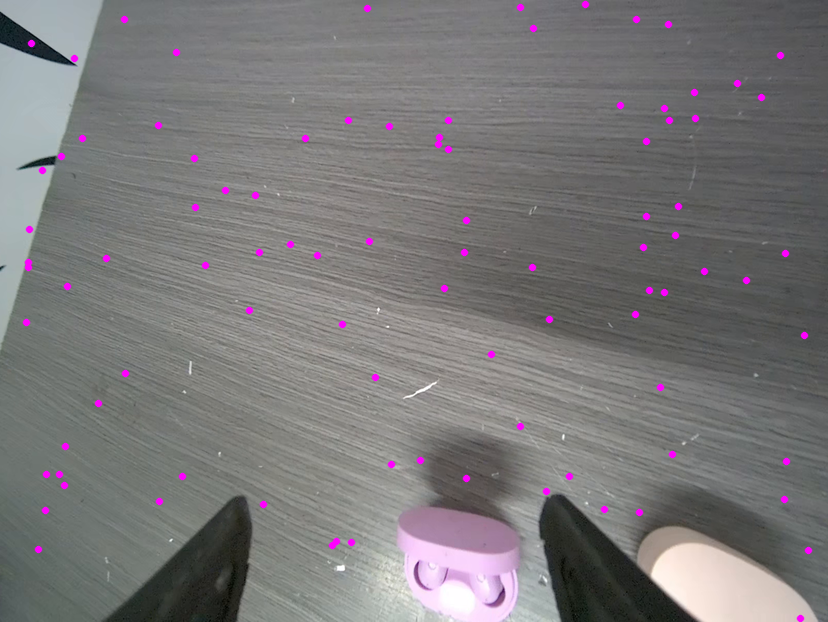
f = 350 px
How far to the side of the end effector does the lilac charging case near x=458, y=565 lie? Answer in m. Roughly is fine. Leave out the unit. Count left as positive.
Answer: -0.03
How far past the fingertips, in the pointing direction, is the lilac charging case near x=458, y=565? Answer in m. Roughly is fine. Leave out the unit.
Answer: 0.03
